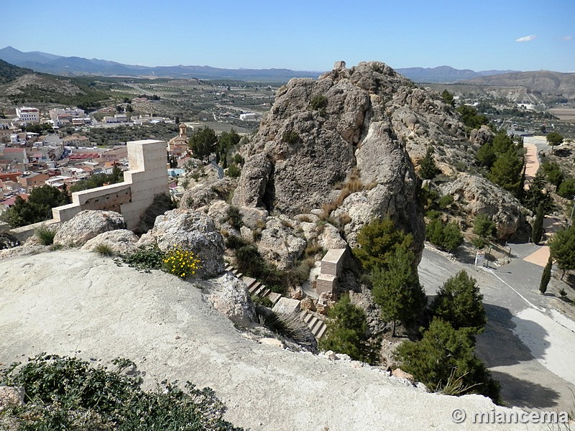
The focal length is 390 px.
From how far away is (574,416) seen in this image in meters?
5.60

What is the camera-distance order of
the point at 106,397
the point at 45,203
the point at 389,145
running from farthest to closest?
the point at 45,203
the point at 389,145
the point at 106,397

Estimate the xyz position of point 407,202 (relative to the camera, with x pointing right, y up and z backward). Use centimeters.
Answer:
(527, 59, -1697)

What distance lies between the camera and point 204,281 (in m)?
8.80

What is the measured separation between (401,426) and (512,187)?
39641mm

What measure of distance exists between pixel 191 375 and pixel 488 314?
19211 mm

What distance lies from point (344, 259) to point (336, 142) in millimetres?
5850

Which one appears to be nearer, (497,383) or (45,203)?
(497,383)

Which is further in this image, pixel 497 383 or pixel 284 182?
pixel 284 182

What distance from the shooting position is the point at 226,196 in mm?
18562

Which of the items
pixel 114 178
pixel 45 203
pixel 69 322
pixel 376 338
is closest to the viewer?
pixel 69 322

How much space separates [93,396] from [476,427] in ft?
16.3

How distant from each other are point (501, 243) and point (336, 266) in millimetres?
23971

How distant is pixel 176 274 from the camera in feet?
28.3

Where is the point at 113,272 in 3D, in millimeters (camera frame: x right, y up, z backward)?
(-3792, -1248, -8414)

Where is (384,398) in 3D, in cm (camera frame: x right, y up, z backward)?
(139, -261, -549)

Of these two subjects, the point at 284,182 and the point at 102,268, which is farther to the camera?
the point at 284,182

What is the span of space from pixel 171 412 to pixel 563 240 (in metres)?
28.4

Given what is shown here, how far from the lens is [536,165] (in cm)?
5469

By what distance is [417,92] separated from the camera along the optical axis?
44156 millimetres

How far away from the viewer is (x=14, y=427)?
14.2 feet

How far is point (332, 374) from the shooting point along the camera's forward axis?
6062 millimetres

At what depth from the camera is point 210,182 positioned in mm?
21359
